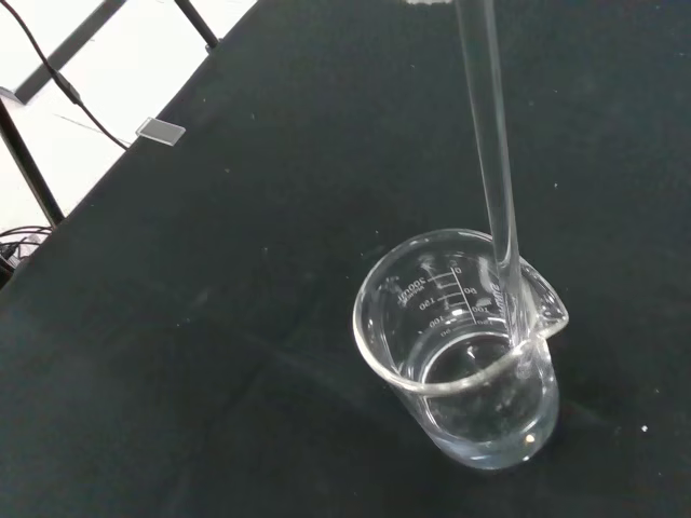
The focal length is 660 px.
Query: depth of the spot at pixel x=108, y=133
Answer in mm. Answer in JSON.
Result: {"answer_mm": 1917}
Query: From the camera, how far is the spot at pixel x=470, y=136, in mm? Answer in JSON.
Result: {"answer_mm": 412}
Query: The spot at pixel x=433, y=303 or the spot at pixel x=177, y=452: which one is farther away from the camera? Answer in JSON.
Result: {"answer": "spot at pixel x=177, y=452"}
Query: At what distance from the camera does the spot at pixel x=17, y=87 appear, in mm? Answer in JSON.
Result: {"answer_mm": 2168}
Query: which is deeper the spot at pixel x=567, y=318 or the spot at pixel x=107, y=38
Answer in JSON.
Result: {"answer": "spot at pixel x=107, y=38"}
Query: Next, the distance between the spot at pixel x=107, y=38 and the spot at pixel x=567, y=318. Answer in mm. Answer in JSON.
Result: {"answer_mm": 2313}
